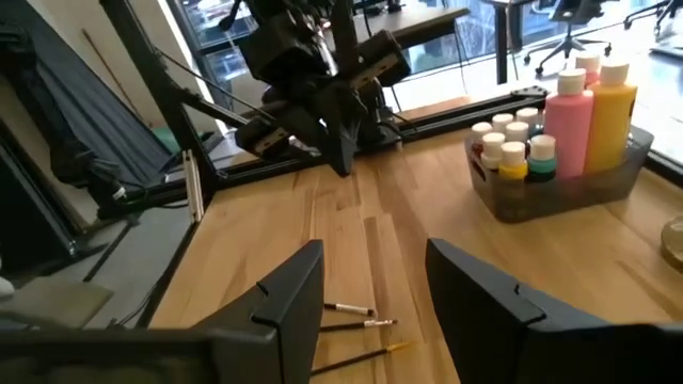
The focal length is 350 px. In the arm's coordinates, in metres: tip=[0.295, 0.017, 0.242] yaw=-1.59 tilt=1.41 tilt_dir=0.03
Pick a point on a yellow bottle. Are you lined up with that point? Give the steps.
Yellow bottle: pixel (613, 92)
Going straight down, the gripper lands: below the image
Error right in the image: about 0.274 m
Error up in the image: about 0.317 m
Image right, in the arm's axes = (cos(yaw), sin(yaw)) = (cos(-1.59), sin(-1.59)) = (-0.019, -1.000)
Image up, in the arm's axes = (-sin(yaw), cos(yaw)) = (1.000, -0.019)
Move = error right * image right + error up * image up = 0.274 * (-0.019, -1.000) + 0.317 * (1.000, -0.019) = (0.312, -0.280) m
Target = tip + move = (0.295, 0.017) + (0.312, -0.280) = (0.607, -0.263) m
Length of the move = sqrt(0.312^2 + (-0.280)^2) = 0.419 m
Lined up (within 0.02 m)? 0.419 >= 0.02, so no
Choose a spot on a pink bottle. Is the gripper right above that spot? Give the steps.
Pink bottle: pixel (568, 102)
Going straight down, the gripper lands: below the image
Error right in the image: about 0.226 m
Error up in the image: about 0.319 m
Image right, in the arm's axes = (cos(yaw), sin(yaw)) = (cos(-1.59), sin(-1.59)) = (-0.019, -1.000)
Image up, in the arm's axes = (-sin(yaw), cos(yaw)) = (1.000, -0.019)
Move = error right * image right + error up * image up = 0.226 * (-0.019, -1.000) + 0.319 * (1.000, -0.019) = (0.315, -0.232) m
Target = tip + move = (0.295, 0.017) + (0.315, -0.232) = (0.610, -0.215) m
Length of the move = sqrt(0.315^2 + (-0.232)^2) = 0.391 m
Lined up (within 0.02 m)? 0.391 >= 0.02, so no
